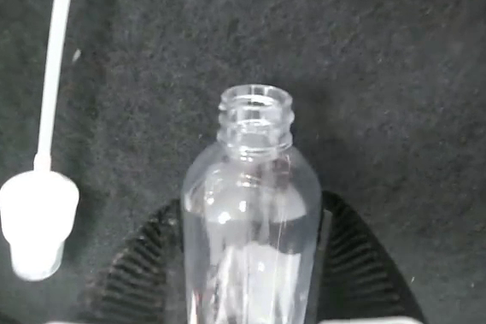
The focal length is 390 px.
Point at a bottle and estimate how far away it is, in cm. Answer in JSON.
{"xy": [250, 193], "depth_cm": 11.6}
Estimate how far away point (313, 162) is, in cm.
12.5
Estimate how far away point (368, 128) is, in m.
0.118
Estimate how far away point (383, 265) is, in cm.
9.8
